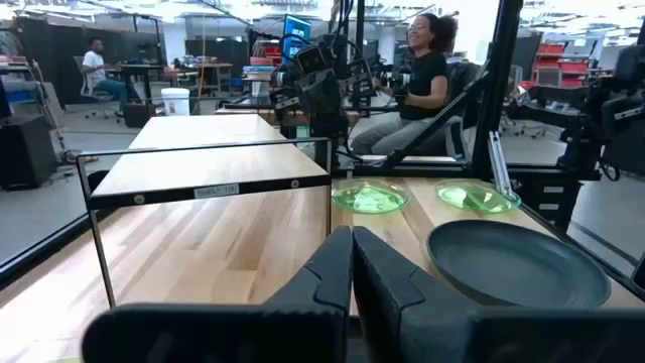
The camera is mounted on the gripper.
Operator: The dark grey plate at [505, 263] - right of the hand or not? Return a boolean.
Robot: True
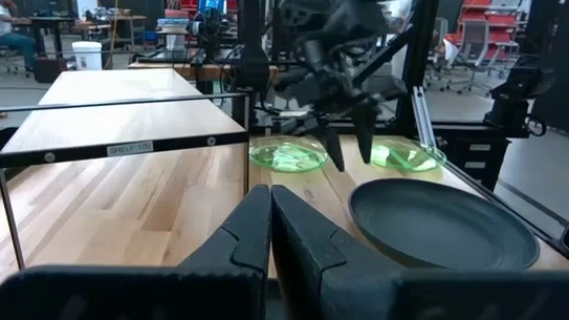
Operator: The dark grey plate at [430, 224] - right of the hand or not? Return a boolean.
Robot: True
